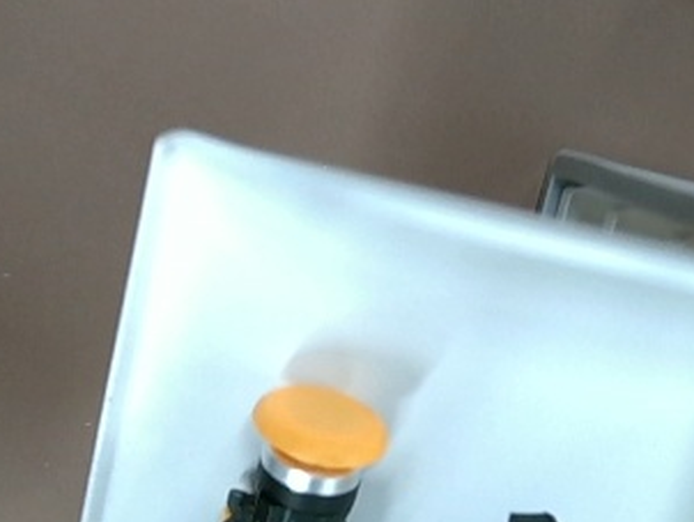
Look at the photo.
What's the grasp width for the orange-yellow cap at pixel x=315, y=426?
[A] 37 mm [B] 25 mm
[A] 37 mm
